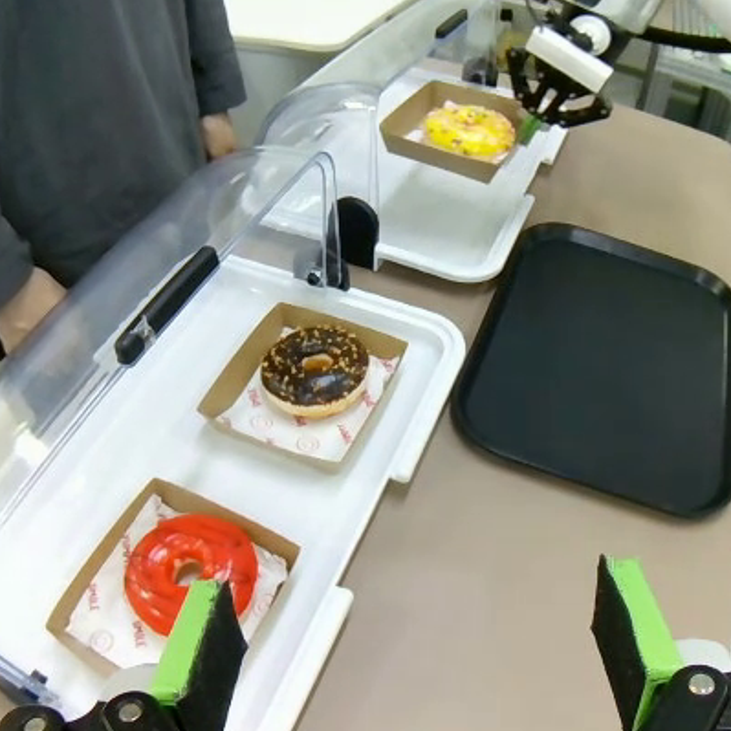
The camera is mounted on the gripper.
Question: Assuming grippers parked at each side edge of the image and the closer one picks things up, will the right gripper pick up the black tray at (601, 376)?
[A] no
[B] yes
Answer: B

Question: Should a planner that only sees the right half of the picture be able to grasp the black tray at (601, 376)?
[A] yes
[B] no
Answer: A

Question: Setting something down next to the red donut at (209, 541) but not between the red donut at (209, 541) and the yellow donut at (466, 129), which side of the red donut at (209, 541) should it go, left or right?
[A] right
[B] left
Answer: B

